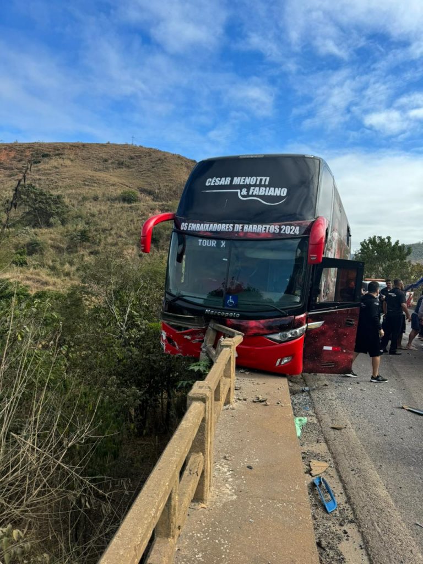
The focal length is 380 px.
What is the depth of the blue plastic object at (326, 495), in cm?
386.3
